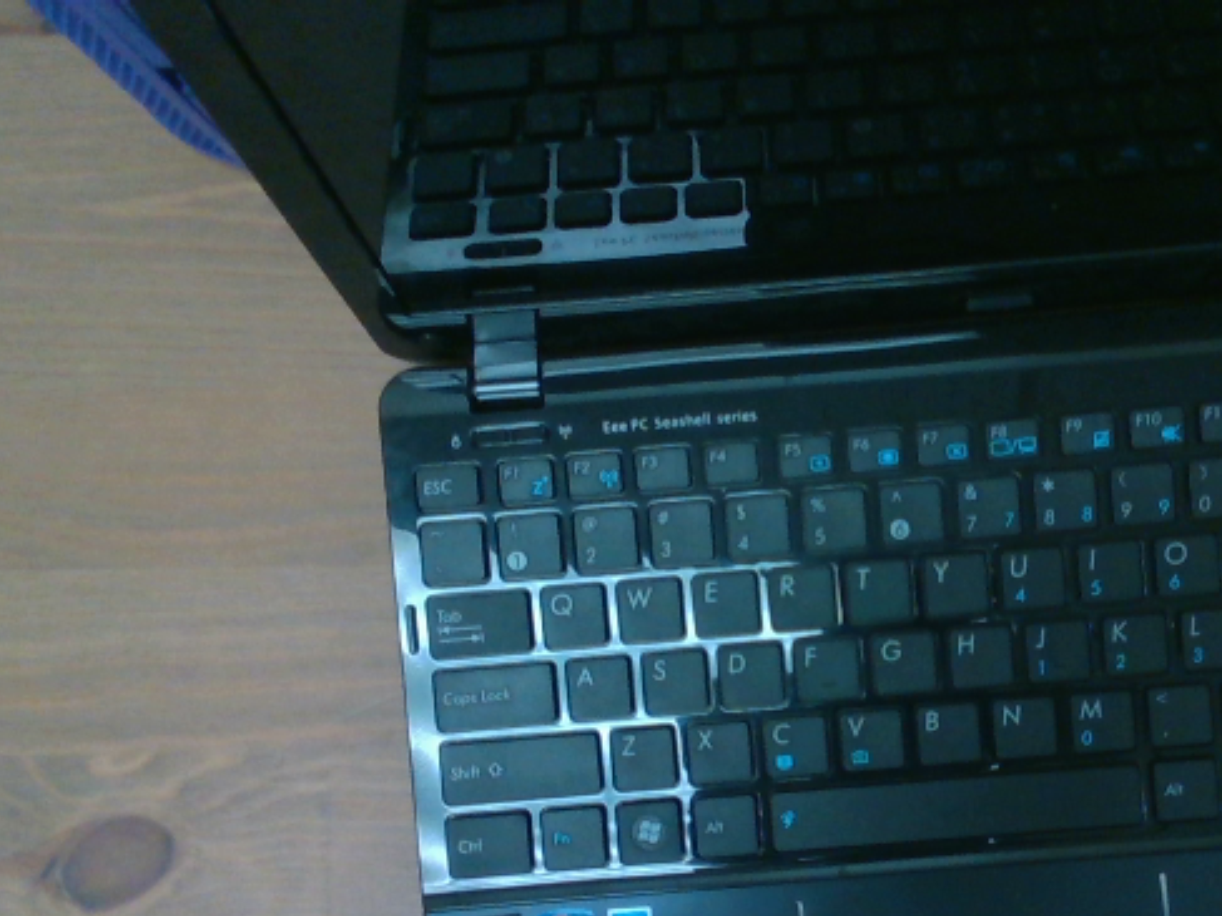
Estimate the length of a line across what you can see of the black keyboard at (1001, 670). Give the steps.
True size ~ 10.2 cm
Endpoints: (982, 372), (1013, 845)
Size in the image = sqrt((1013 - 982)**2 + (845 - 372)**2) = 474 px
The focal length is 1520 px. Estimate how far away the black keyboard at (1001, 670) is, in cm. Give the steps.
Distance = focal length * true size / size in the image = 1520 * 10.2 / 474 = 32.7 cm
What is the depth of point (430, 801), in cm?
32.7
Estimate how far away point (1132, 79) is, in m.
0.328
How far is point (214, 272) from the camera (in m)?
0.377
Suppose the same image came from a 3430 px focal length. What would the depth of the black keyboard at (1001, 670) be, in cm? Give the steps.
Distance = focal length * true size / size in the image = 3430 * 10.2 / 474 = 73.8 cm
